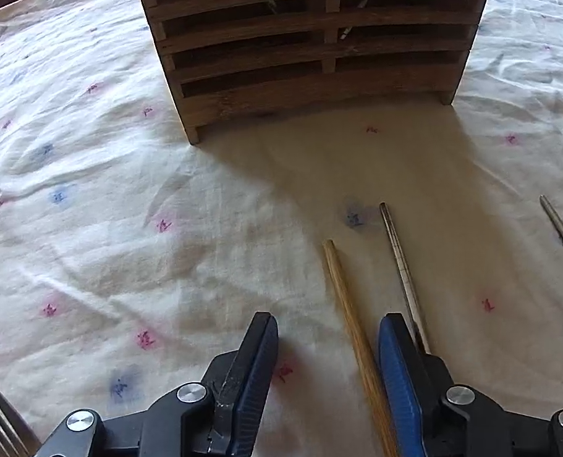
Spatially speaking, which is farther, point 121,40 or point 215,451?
point 121,40

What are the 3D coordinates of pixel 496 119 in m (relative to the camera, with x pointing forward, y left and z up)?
(0.174, -0.113, 0.059)

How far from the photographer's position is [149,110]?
18.9 centimetres

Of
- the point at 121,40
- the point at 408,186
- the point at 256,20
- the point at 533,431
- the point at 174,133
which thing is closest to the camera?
the point at 533,431

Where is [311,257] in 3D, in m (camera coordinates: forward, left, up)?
(0.139, -0.011, -0.010)

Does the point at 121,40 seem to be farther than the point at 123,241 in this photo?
Yes

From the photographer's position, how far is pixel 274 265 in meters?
0.14

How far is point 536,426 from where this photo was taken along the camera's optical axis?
62 millimetres

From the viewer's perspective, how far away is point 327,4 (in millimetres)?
128

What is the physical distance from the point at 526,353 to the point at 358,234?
79 millimetres

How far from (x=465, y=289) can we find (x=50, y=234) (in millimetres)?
176

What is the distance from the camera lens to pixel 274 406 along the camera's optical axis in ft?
0.37

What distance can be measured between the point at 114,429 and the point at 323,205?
11.1 centimetres

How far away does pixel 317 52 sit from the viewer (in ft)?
0.48

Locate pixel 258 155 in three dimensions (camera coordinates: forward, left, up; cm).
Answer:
(16.6, 1.1, 3.2)

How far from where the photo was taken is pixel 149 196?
0.517ft

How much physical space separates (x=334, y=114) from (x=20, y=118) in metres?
0.20

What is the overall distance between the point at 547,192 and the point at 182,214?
166 mm

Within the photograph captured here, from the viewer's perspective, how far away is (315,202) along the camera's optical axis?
0.498 feet

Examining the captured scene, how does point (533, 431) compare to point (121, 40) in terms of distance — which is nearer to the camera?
point (533, 431)

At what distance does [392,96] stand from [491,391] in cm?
14.7

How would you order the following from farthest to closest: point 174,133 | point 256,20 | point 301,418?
1. point 174,133
2. point 256,20
3. point 301,418

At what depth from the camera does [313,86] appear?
0.536 feet
